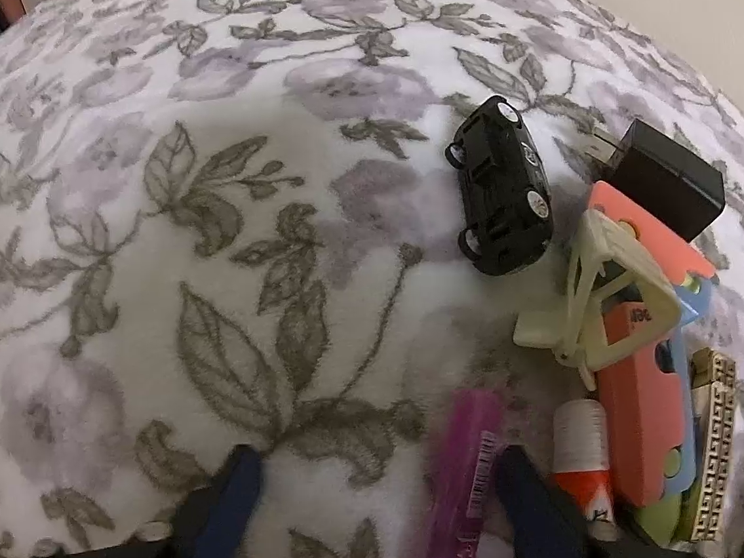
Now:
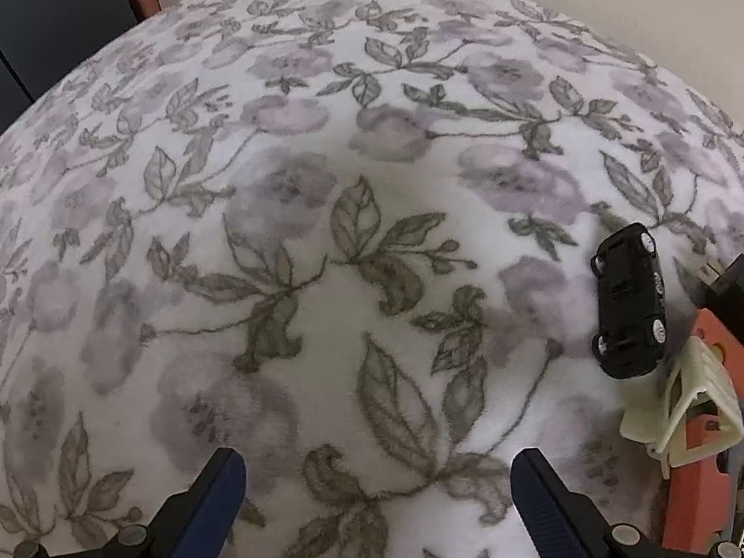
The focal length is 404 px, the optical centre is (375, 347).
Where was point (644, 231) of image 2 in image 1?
[503, 103]
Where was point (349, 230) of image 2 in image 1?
[161, 178]
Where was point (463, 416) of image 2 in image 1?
[302, 355]
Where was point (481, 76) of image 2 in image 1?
[316, 2]
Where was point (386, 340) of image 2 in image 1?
[203, 285]
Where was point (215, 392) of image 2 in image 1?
[47, 387]
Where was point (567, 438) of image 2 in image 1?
[447, 360]
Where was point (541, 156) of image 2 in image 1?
[381, 61]
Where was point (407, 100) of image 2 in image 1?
[233, 39]
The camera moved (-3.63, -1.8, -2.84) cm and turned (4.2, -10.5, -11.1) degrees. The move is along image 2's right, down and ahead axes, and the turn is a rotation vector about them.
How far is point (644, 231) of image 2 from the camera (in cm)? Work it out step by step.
Same point in image 1: (503, 103)
Lens distortion: too large to triangulate
Depth by eye ≈ 15.0 cm
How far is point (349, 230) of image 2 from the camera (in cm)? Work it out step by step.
Same point in image 1: (161, 178)
Lens distortion: too large to triangulate
Depth by eye ≈ 19.4 cm
